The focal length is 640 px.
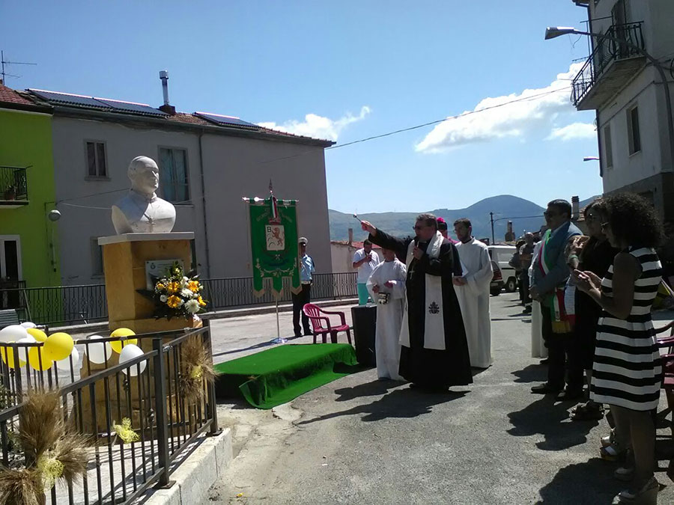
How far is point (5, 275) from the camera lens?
67.6 feet

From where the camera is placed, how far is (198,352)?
15.1 ft

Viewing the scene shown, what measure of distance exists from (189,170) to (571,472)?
22.3 meters

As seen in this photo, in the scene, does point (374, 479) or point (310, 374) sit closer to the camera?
point (374, 479)

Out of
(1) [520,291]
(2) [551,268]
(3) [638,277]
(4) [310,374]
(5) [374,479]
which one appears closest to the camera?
(3) [638,277]

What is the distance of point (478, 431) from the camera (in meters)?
5.34

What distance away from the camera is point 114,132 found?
22750mm

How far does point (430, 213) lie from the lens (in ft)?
24.7

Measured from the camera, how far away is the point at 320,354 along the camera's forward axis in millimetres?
8414

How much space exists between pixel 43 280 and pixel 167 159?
6465mm

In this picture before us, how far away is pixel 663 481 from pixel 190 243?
4.66 meters

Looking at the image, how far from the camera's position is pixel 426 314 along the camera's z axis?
23.2 ft

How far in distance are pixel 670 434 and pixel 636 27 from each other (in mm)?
17177

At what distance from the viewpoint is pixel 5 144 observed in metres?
20.6

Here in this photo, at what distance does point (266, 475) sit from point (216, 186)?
21.8m

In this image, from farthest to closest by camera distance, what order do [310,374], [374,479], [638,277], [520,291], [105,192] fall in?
1. [105,192]
2. [520,291]
3. [310,374]
4. [374,479]
5. [638,277]

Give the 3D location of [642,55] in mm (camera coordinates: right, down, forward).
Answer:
(8840, -5692, 18531)

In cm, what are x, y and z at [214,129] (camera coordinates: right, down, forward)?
(-487, -488, 2550)

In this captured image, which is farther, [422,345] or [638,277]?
[422,345]

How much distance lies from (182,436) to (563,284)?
389 centimetres

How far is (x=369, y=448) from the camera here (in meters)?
5.09

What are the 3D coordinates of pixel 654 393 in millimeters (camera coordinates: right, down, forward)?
(1807, 802, 3654)

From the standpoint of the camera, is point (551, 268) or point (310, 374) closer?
point (551, 268)
